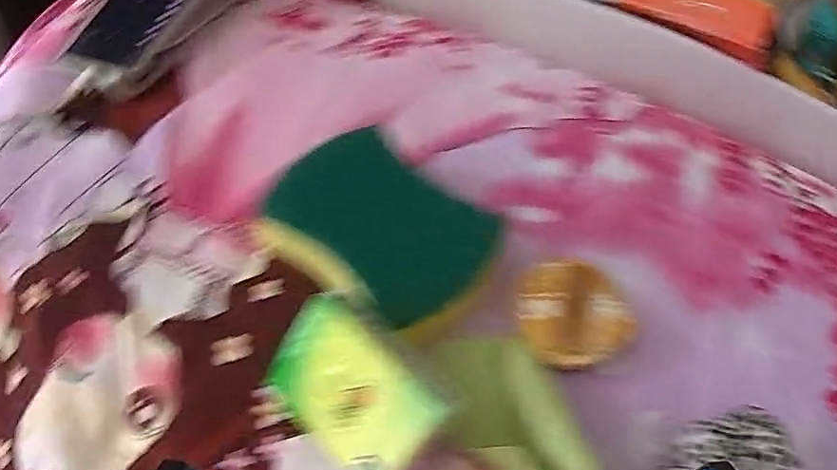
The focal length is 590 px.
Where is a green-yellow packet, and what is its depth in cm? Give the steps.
Position in the image: (354, 380)
Opposite edges: (291, 328), (416, 461)
Apparent size = sqrt((416 - 291)**2 + (461 - 328)**2) = 183 px
Actual size ~ 6.7 cm
Depth = focal length * actual size / apparent size = 590 * 6.7 / 183 = 21.6 cm
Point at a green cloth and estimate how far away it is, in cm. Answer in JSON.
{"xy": [567, 457], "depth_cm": 19.4}
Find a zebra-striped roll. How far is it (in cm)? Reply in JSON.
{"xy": [758, 441], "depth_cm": 19.6}
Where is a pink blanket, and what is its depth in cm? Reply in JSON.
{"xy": [683, 217], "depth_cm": 29.8}
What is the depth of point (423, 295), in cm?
22.8
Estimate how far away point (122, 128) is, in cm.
29.5
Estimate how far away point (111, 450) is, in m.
0.210
